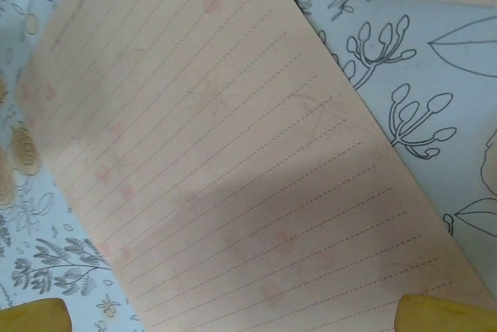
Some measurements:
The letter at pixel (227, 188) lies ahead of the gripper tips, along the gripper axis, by 0.042m.
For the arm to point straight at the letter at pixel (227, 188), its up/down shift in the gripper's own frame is 0.019m up.
